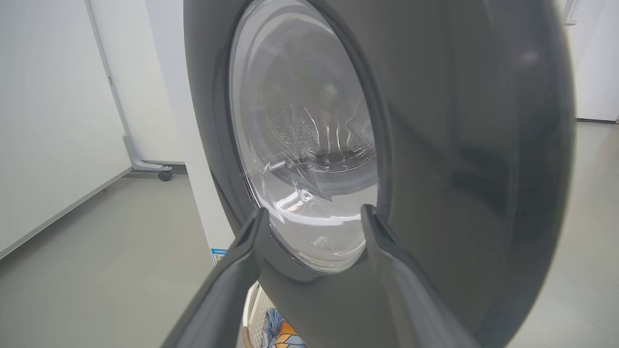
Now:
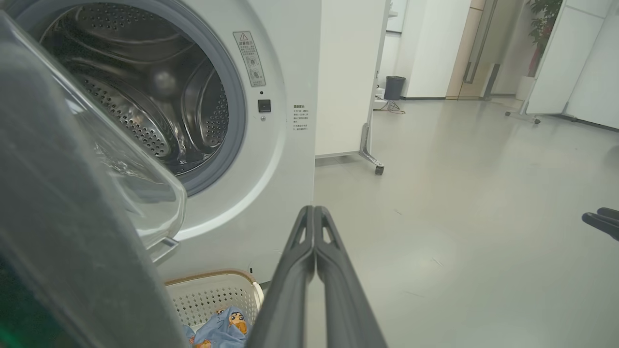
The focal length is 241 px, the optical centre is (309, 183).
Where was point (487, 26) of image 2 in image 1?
out of view
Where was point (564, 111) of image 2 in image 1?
out of view
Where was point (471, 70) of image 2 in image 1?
out of view
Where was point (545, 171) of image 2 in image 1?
out of view
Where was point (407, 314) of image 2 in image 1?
out of view
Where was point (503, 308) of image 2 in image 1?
out of view
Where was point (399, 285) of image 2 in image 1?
[541, 336]
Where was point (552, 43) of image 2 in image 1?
out of view
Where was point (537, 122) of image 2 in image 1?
out of view
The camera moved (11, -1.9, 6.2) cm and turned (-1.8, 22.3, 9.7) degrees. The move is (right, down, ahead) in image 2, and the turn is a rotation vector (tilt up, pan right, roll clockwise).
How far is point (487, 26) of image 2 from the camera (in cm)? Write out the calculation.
Match in image 1: out of view, so can't triangulate
Estimated depth: about 273.5 cm
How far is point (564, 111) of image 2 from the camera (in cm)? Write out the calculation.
Match in image 1: out of view, so can't triangulate
Estimated depth: about 270.5 cm
